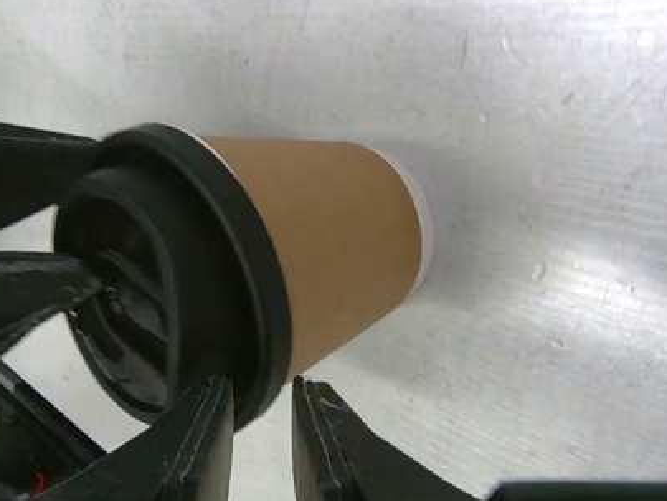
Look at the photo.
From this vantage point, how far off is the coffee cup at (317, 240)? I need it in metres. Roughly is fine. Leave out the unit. 0.17
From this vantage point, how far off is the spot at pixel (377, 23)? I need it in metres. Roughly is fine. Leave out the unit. 0.22
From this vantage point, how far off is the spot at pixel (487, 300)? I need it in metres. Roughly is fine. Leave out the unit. 0.22
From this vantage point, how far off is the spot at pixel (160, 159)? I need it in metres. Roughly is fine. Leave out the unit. 0.16
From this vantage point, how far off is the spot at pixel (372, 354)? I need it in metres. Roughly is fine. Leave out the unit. 0.26
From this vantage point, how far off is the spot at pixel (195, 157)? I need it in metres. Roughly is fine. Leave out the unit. 0.15
